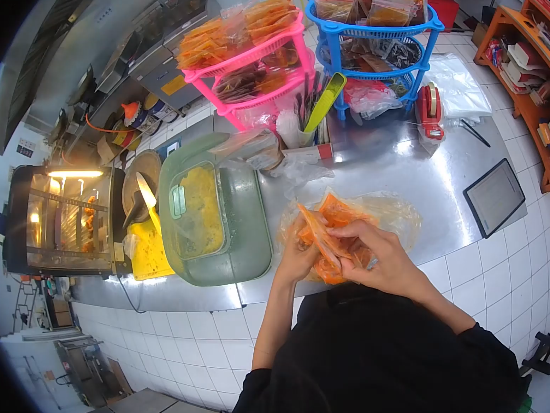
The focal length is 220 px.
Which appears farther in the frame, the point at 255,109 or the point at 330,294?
the point at 255,109

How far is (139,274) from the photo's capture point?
2.527 ft

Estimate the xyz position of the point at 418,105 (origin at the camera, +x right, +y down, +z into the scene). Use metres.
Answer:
(0.398, -0.291, 0.465)

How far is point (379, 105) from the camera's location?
45.2 cm

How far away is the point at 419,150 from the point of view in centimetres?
51.5

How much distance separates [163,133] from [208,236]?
2.09 metres

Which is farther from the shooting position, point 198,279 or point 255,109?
point 198,279

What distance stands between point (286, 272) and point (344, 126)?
0.51 m

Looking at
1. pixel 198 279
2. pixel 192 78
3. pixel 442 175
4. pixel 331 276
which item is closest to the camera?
pixel 331 276

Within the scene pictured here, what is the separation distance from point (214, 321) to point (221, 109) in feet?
5.27

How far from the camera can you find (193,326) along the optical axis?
5.291 feet

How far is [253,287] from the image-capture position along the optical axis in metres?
0.59

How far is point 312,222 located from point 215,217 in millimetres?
397

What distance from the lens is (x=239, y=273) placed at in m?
0.61

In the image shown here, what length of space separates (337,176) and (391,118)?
0.27 meters

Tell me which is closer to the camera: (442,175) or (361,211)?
(361,211)

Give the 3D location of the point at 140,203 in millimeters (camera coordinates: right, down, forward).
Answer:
(-532, -10, 730)

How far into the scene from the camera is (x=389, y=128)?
0.57 meters

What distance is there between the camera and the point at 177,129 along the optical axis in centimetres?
206.9

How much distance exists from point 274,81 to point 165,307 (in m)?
0.86

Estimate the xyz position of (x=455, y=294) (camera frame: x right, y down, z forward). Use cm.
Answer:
(119.2, 61.9, 99.3)

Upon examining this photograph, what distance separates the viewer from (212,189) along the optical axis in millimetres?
627

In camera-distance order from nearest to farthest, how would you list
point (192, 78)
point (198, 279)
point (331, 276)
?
point (331, 276) < point (192, 78) < point (198, 279)
